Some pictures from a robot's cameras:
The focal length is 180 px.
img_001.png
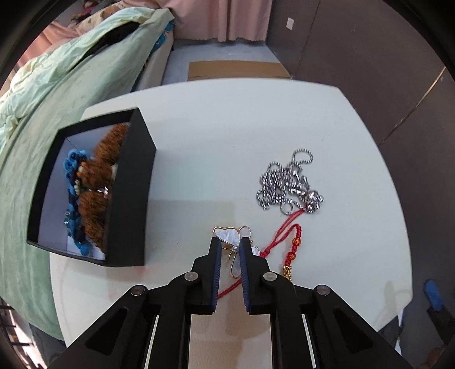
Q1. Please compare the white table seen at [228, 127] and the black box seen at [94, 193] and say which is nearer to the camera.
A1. the black box

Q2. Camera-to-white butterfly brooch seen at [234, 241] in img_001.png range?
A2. 135 mm

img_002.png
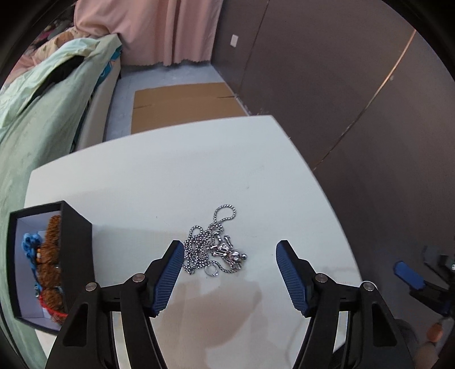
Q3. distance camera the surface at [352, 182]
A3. 483 mm

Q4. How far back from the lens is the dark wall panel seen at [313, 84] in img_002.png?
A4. 511 mm

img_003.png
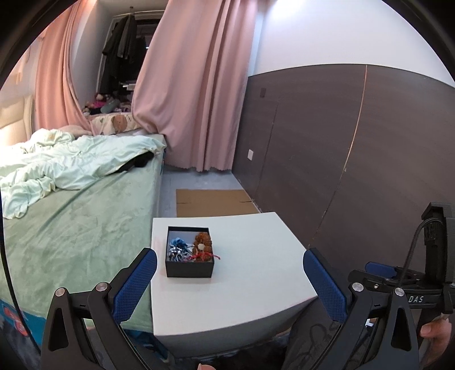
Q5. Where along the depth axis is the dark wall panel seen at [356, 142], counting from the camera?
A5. 615 mm

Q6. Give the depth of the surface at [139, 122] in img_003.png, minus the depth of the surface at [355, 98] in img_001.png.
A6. 940 mm

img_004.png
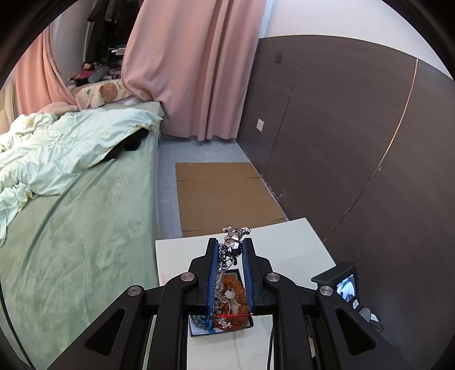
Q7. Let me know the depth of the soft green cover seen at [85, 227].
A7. 347 mm

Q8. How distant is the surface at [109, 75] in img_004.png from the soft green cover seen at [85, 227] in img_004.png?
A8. 2191 mm

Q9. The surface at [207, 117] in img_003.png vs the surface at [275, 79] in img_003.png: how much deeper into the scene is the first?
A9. 475 mm

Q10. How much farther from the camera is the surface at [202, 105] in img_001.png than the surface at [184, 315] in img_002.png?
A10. 60 mm

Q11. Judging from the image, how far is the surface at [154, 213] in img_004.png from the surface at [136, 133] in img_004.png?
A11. 417 mm

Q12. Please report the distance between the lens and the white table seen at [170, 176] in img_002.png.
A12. 197 mm

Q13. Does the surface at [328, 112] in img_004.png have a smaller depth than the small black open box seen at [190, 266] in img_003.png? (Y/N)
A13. N

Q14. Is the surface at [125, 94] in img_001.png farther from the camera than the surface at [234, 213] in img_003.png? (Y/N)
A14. N

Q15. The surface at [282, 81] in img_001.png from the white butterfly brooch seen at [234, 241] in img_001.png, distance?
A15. 243 mm

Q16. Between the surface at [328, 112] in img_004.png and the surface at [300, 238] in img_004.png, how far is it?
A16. 704 mm

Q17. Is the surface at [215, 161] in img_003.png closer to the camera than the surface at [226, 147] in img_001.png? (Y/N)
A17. N

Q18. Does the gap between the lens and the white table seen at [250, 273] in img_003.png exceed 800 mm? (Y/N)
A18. N

